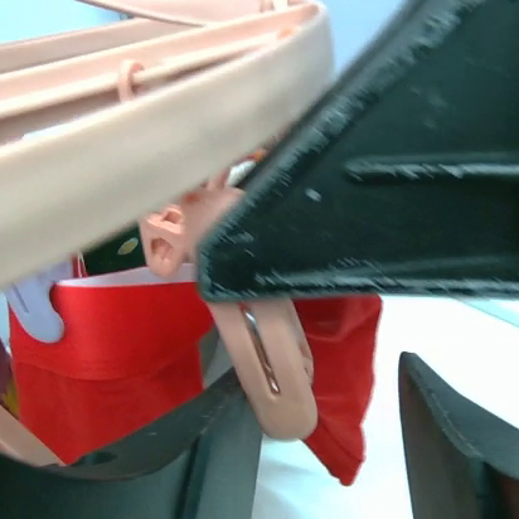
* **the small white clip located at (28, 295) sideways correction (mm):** 111 to the left
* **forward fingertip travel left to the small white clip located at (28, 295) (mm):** 35
